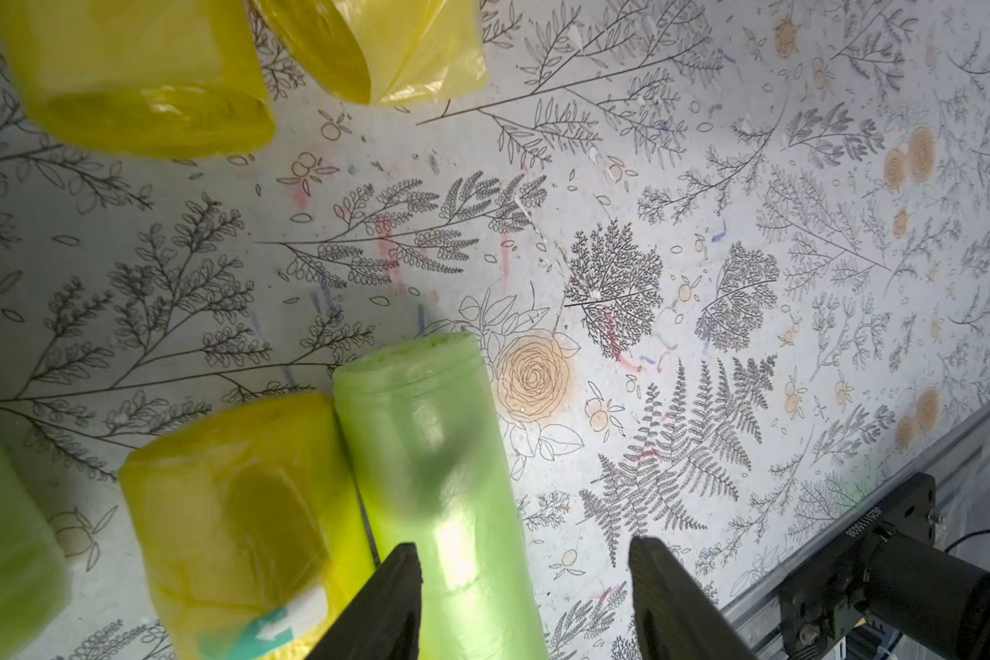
> is the gripper right of the labelled yellow roll near (239, 489)
(Y/N)
Y
> how much further does the gripper need to advance to be level with the green roll near (416, 409)
Report lengths in millimeters.
32 mm
> Using the camera on my hand, how far up or down is the labelled yellow roll near (239, 489) from where I point, in millimeters?
13 mm up
> Ignoring left-right and up-down, how far ahead of the fingers along the gripper's axis is the labelled yellow roll near (239, 489), in millimeters?
7 mm
> The green roll near (416, 409): left or right of the hand?
left
